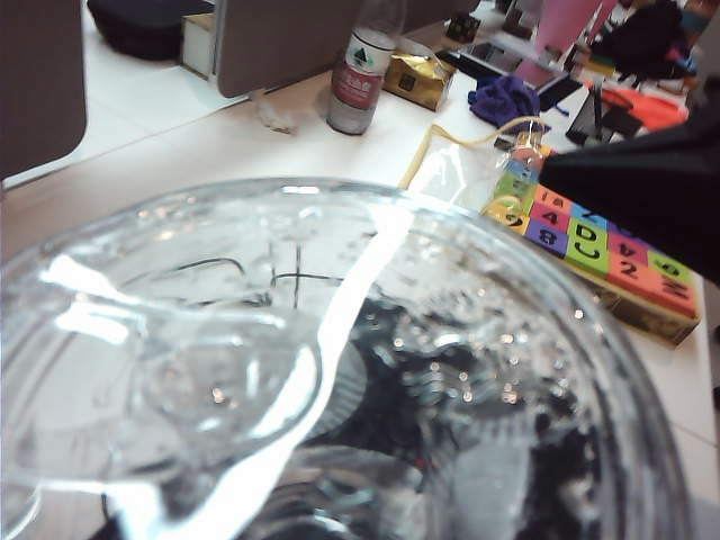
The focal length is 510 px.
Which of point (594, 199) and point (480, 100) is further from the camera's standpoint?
point (480, 100)

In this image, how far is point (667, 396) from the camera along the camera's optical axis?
53.6 centimetres

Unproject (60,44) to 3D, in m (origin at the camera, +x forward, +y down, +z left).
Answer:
(0.440, -0.196, 0.266)

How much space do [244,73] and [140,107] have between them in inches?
5.79

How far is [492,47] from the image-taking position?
1363mm

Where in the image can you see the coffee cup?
[314,371]

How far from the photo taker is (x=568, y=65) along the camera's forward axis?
1.433m

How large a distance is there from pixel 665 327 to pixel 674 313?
0.075 ft

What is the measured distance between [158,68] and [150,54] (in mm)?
27

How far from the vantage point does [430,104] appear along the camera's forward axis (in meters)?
0.950

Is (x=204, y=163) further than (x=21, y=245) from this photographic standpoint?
Yes

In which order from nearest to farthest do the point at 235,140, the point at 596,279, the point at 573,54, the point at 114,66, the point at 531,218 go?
the point at 596,279 < the point at 531,218 < the point at 235,140 < the point at 114,66 < the point at 573,54

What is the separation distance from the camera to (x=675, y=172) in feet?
0.646

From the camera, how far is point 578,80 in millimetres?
1382

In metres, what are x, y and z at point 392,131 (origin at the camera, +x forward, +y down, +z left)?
(0.842, -0.232, -0.037)

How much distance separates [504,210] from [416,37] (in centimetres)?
78.0

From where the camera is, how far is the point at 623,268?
60.4 centimetres

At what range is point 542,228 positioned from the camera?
622 millimetres
